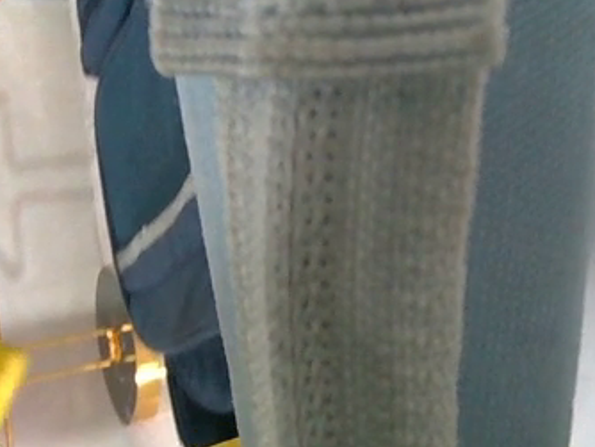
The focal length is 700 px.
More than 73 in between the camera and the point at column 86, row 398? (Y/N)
N
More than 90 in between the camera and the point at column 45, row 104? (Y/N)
N
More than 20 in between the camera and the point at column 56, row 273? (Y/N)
Y
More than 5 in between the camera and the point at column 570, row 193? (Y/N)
N
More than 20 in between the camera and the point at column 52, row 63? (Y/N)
Y
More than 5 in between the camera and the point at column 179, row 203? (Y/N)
Y
